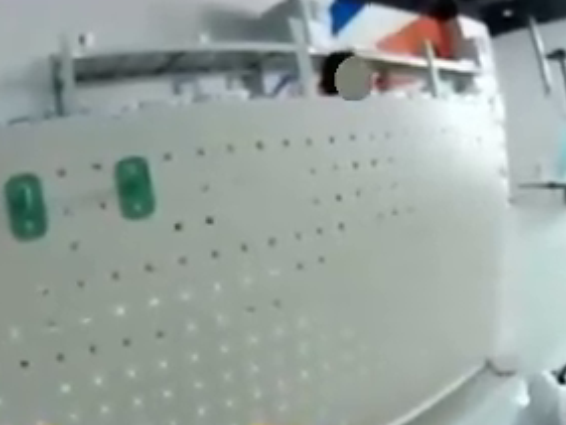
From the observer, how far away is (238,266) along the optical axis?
0.334 m

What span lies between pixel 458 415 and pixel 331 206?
1.056 feet

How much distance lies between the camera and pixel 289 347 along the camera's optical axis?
0.366 metres

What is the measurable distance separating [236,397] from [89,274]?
166 millimetres

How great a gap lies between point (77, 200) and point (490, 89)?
519.0cm

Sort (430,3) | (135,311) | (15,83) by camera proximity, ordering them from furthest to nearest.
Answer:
(430,3), (15,83), (135,311)

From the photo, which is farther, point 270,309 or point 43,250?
point 270,309

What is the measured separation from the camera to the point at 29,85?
2.293 m

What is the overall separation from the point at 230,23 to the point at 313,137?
10.002ft

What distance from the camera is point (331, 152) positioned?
0.382 meters

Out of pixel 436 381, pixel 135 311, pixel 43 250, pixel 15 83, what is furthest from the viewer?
pixel 15 83

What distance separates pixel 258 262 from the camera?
0.344 metres

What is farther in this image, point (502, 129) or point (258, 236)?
point (502, 129)

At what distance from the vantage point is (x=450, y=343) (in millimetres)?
512

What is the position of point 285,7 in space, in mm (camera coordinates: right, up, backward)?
(99, 1479, -2891)

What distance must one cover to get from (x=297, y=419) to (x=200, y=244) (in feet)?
0.660

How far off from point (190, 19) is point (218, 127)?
116.33 inches

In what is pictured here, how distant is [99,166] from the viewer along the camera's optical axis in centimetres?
27.2

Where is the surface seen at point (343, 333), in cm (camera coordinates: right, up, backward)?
(6.2, -11.3, -40.1)

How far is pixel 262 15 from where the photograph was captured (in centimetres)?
306.9

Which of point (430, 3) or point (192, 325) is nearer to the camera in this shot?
point (192, 325)

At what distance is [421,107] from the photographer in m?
0.458

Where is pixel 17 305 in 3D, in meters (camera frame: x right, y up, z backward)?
(-0.176, -0.063, -0.243)
